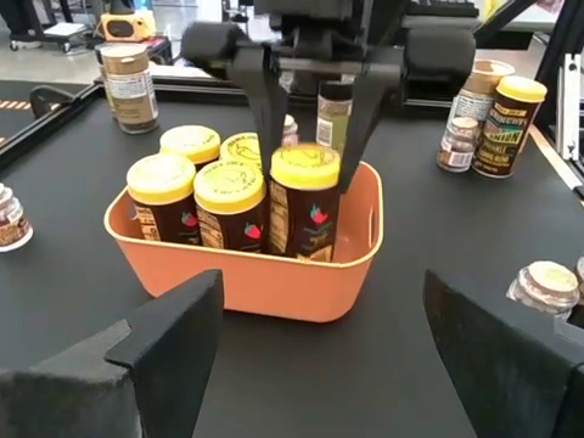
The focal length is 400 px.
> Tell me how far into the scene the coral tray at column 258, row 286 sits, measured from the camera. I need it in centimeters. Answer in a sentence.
It's 28.2 cm away.
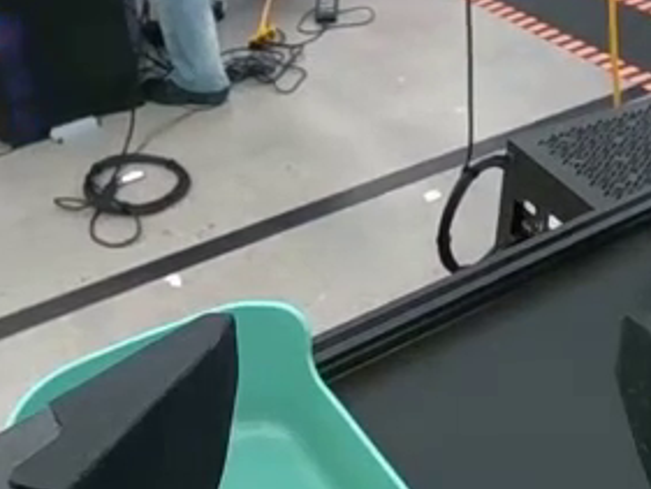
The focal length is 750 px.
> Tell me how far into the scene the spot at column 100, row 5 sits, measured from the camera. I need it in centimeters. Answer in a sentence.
It's 225.6 cm away.
